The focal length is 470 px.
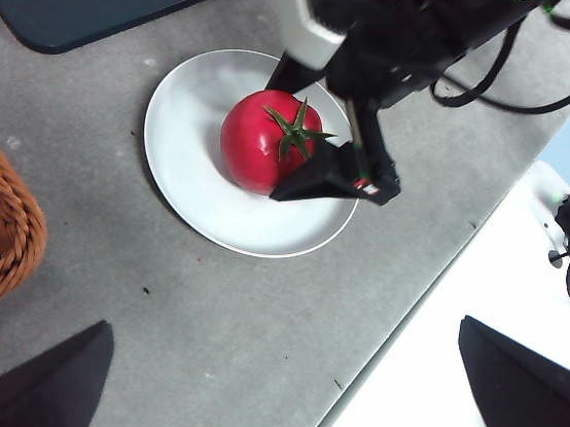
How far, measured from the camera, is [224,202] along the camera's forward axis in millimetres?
369

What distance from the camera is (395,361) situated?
0.382m

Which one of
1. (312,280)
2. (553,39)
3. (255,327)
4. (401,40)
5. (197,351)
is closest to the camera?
(401,40)

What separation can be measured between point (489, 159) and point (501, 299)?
0.514 ft

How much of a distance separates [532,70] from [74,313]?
0.604 meters

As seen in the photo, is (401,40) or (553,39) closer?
(401,40)

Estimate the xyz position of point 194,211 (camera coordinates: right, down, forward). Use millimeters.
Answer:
(-68, -2, 355)

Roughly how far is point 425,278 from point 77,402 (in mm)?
364

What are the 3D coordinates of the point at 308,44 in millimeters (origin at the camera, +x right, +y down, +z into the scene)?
(12, -91, 252)

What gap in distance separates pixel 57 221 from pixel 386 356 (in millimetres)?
269

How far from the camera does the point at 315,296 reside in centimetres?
37.5

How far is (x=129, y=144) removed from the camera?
1.178 ft

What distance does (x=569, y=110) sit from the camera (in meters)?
0.610

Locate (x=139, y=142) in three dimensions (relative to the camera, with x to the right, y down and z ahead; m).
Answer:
(-0.112, -0.055, 0.363)

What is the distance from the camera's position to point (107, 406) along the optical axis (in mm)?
293

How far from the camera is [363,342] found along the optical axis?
0.377 meters

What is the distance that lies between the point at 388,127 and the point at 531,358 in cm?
40.0

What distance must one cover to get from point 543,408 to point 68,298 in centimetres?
29.0

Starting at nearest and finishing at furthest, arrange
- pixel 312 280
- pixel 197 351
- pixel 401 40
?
pixel 401 40 → pixel 197 351 → pixel 312 280

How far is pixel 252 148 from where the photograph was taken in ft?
1.070

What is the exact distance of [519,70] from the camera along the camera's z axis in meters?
0.598

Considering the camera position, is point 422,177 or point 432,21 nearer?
point 432,21

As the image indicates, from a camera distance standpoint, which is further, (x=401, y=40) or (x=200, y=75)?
(x=200, y=75)
